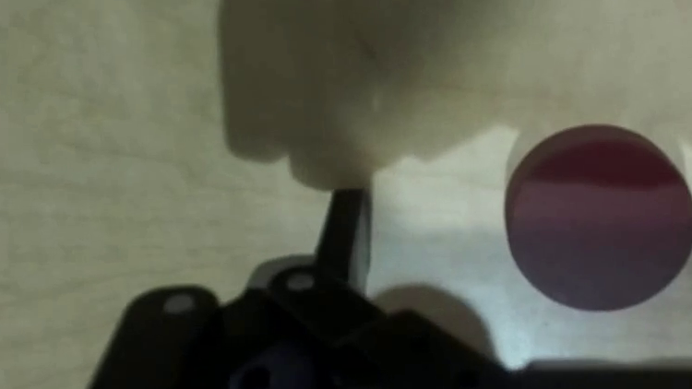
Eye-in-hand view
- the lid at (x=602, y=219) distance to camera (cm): 13.1
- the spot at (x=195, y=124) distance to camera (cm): 16.0
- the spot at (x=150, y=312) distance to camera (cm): 11.0
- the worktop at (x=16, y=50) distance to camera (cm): 16.2
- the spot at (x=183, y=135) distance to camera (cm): 16.1
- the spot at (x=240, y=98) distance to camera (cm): 15.6
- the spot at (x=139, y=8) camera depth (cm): 15.4
